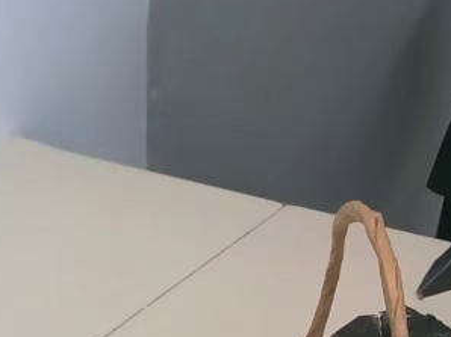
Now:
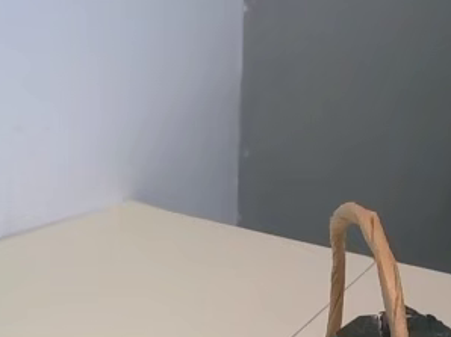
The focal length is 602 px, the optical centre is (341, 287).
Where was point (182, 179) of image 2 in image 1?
[81, 117]
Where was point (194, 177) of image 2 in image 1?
[95, 117]
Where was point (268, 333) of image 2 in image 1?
[156, 272]
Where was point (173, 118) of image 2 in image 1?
[69, 50]
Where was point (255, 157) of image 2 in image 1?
[163, 99]
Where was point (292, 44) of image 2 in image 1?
out of view
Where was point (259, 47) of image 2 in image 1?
out of view
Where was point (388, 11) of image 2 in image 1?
out of view
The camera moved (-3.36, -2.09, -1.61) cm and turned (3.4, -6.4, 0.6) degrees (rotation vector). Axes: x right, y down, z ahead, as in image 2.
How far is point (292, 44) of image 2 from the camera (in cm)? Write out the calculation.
In image 1: out of view, so can't triangulate
Estimated depth ~ 93.2 cm
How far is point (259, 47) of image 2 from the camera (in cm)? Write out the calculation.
In image 1: out of view, so can't triangulate
Estimated depth ~ 94.7 cm
